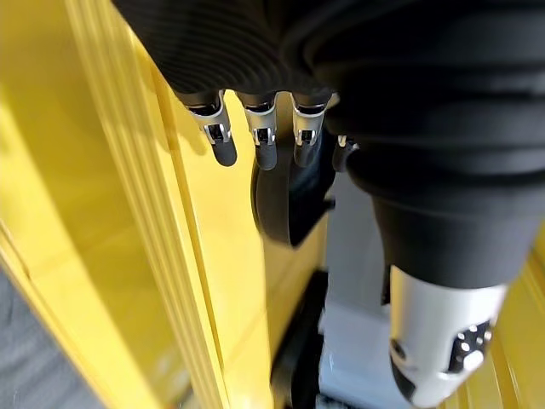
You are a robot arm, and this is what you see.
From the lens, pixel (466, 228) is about 5 centimetres away.
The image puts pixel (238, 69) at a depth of 8 centimetres.
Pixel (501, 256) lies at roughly 6 centimetres from the camera.
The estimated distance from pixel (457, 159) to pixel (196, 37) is 7 centimetres.
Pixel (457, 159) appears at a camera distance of 5 centimetres.
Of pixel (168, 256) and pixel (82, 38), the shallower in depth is pixel (82, 38).
